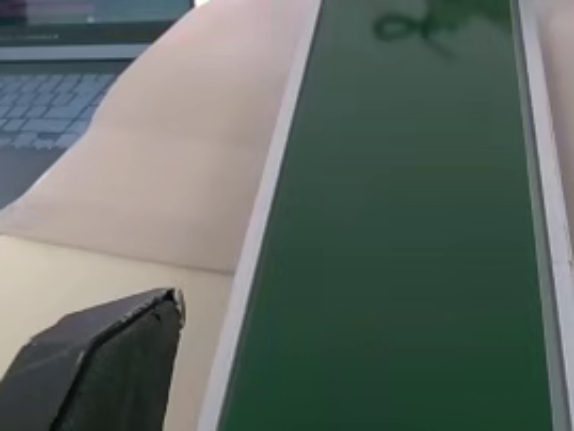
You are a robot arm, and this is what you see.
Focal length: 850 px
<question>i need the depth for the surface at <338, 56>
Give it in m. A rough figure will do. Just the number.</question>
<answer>0.31</answer>
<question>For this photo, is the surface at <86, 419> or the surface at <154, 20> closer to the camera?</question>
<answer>surface at <86, 419></answer>
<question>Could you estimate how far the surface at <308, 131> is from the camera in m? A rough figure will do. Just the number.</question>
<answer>0.28</answer>
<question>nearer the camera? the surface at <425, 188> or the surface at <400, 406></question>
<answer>surface at <400, 406></answer>
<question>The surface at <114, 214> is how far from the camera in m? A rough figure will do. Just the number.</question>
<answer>0.38</answer>
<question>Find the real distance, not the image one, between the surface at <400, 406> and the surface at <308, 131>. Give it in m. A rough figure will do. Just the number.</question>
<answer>0.12</answer>
